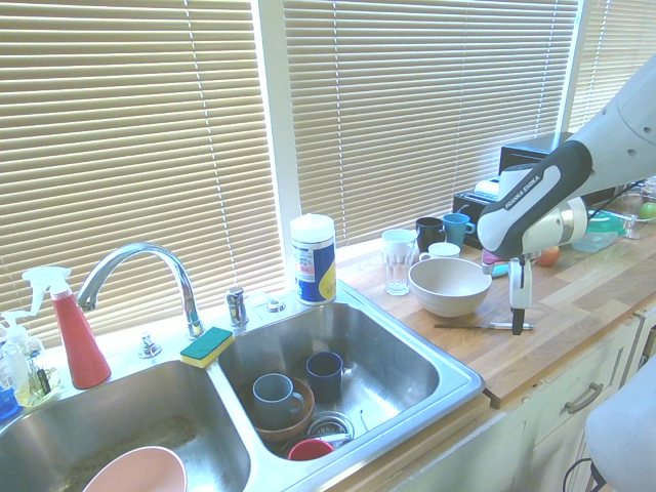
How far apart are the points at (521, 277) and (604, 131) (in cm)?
31.6
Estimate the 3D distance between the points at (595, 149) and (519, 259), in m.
0.305
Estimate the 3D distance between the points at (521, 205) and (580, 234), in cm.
15.2
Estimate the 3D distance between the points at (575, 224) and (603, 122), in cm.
21.5
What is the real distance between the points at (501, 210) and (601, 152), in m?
0.171
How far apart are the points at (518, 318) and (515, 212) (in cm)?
30.5
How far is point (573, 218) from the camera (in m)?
0.652
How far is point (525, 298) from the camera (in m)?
0.752
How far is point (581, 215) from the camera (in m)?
0.654
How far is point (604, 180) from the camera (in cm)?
50.1
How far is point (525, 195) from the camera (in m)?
0.586
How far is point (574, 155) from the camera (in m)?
0.505
